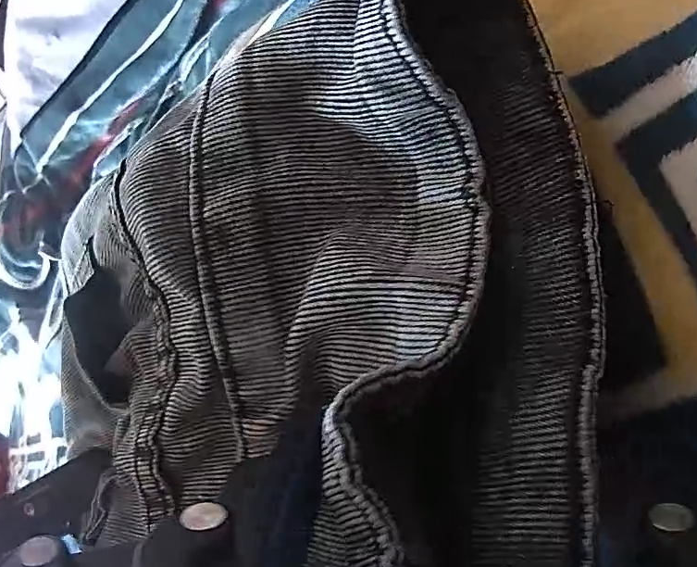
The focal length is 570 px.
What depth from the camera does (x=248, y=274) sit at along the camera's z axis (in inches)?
5.08

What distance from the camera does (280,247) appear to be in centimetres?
12.6

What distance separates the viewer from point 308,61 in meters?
0.113

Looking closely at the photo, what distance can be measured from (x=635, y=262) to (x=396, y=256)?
0.150ft

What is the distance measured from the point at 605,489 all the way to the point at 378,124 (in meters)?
0.078

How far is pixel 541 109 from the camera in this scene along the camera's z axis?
10.0 centimetres

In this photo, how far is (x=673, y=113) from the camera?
0.095 metres

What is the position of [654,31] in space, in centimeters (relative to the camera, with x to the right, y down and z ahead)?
(6.4, -5.4, 10.1)

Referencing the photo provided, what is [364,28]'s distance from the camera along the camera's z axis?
4.05 inches

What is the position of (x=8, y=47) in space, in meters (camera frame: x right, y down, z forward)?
(-0.385, -0.249, 0.509)

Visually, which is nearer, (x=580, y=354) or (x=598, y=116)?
(x=580, y=354)

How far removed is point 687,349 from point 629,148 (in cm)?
4.3

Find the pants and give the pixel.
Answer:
(340, 292)

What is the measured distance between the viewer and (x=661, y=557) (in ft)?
0.209

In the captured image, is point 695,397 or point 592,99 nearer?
point 695,397

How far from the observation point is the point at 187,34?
358mm

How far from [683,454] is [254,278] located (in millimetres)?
95

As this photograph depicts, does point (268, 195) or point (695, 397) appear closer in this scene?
point (695, 397)
